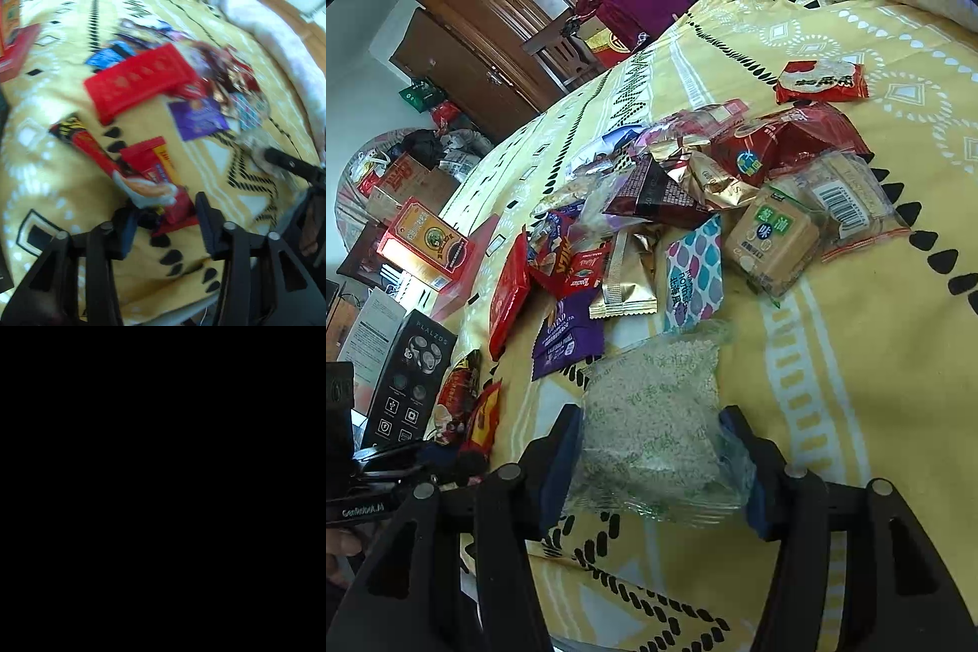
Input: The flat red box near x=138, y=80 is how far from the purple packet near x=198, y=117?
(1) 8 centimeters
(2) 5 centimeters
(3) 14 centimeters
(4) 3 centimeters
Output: (1) 8 centimeters
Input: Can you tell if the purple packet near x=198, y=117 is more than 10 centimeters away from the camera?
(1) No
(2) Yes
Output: (2) Yes
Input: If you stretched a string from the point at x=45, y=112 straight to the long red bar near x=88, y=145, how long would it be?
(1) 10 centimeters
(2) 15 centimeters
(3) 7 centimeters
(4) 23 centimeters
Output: (3) 7 centimeters
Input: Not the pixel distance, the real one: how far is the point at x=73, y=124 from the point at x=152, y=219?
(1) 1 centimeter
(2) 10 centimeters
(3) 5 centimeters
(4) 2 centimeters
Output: (2) 10 centimeters
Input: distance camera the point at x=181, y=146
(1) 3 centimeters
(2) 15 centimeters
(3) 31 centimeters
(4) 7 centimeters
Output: (2) 15 centimeters
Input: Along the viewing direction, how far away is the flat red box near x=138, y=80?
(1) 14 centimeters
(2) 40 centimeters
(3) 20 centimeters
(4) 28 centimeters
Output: (1) 14 centimeters
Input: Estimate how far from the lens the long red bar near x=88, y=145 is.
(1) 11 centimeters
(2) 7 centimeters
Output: (1) 11 centimeters
